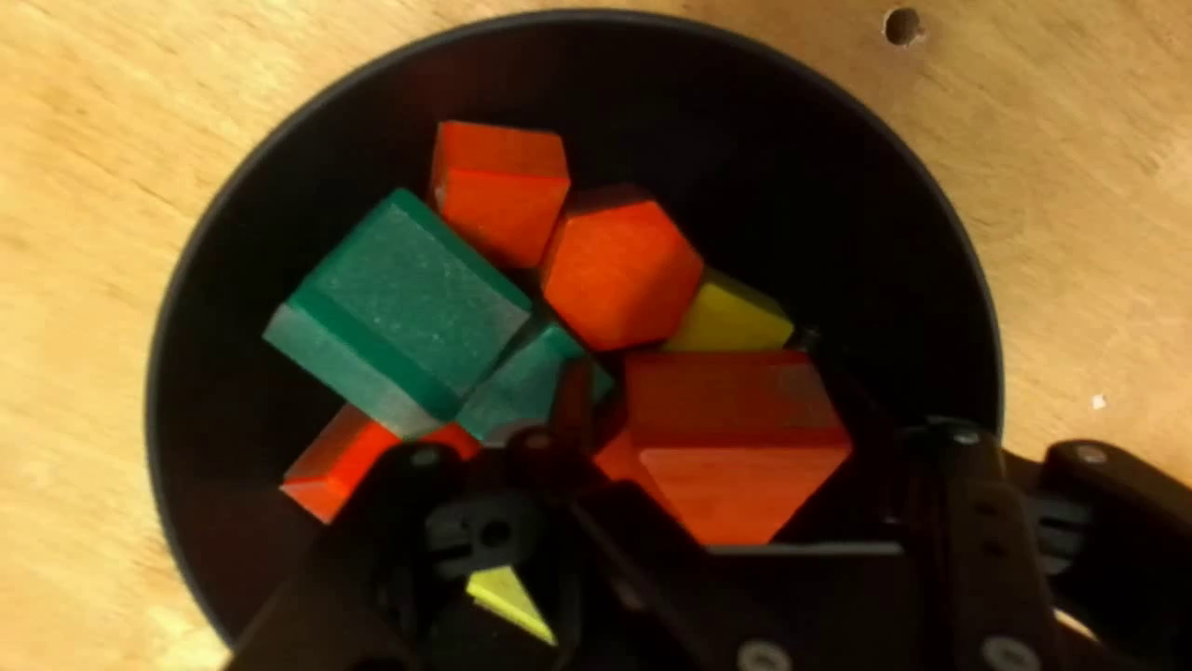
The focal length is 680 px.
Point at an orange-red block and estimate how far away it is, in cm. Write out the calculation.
Pixel: (498, 166)
Endpoints: (430, 188), (562, 204)
Size in the image = √((562 - 430)² + (204 - 188)²) = 133 px
Actual size ≈ 3.0 cm
Depth = focal length · actual size / size in the image = 680 · 3.0 / 133 = 15.3 cm
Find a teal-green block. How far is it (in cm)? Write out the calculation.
Pixel: (399, 320)
Endpoints: (339, 393), (469, 245)
Size in the image = √((469 - 339)² + (393 - 245)²) = 197 px
Actual size ≈ 4.3 cm
Depth = focal length · actual size / size in the image = 680 · 4.3 / 197 = 14.8 cm
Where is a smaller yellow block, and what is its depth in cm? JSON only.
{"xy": [734, 320], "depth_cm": 16.3}
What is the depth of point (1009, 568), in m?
0.083
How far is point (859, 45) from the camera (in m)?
0.182
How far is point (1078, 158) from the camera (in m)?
0.196
